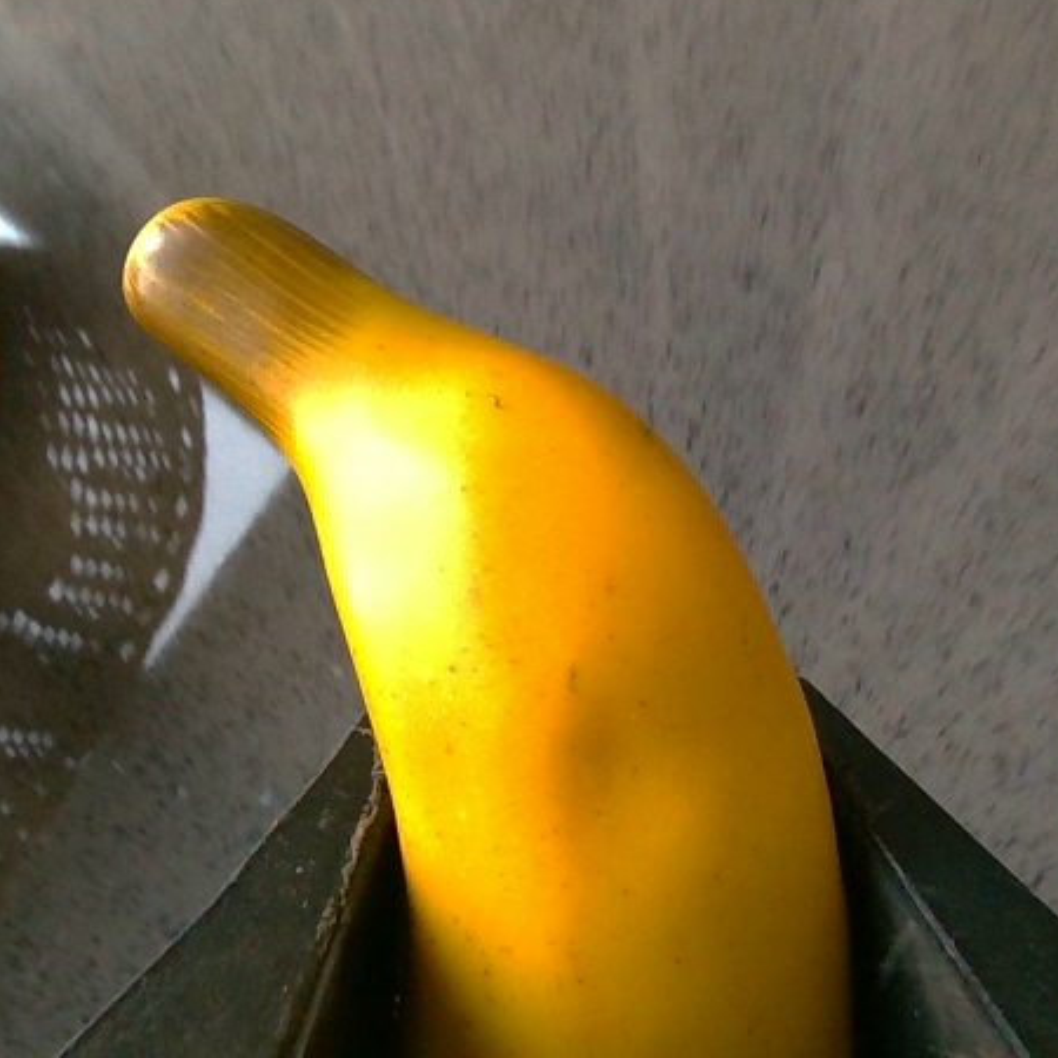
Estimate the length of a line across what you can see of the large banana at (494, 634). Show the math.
Actual span ≈ 3.2 cm
Edges: (364, 683), (734, 545)
Apparent span = √((734 − 364)² + (683 − 545)²) = 395 px
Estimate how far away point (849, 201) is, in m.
0.254
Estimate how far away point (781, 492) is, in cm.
23.0
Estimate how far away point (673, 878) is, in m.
0.065
